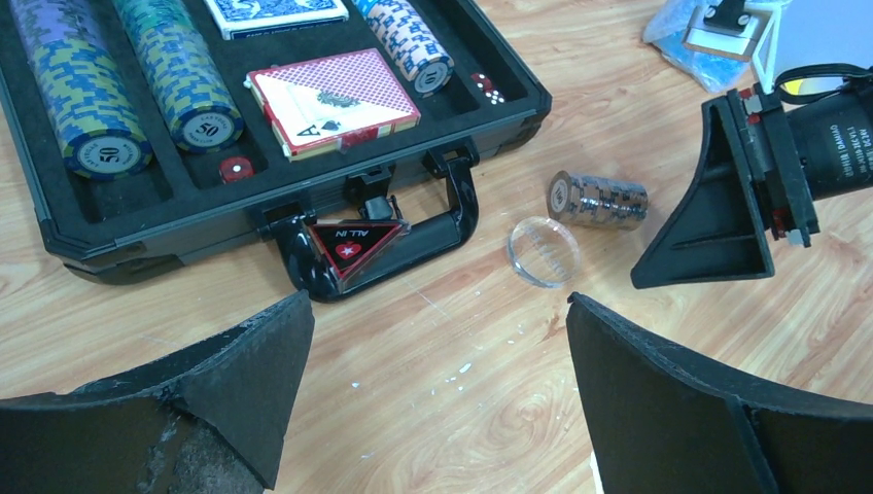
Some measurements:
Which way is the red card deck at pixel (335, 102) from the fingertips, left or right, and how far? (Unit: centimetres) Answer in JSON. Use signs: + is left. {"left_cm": 6.8}
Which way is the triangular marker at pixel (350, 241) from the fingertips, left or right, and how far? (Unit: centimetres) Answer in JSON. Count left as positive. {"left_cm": 5.6}
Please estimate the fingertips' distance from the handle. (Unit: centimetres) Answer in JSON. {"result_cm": 15.4}
